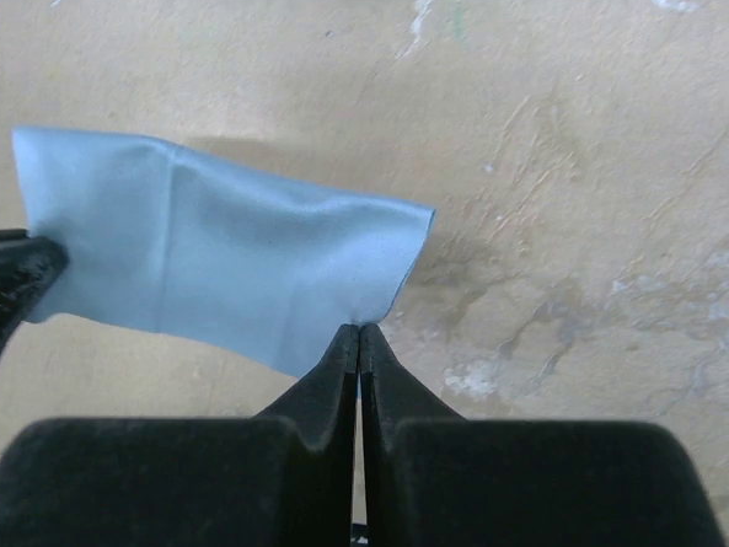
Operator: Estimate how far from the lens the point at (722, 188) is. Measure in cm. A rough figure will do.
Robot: It's roughly 18 centimeters from the lens.
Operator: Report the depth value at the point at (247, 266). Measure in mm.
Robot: Around 157 millimeters.
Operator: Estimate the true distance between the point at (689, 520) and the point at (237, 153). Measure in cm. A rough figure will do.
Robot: roughly 20 centimeters
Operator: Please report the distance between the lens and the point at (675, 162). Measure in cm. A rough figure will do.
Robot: 18 centimeters or so.
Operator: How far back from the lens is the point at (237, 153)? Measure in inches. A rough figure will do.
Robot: The point at (237, 153) sits about 8 inches away.
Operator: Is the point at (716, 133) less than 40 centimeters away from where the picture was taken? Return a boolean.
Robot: True
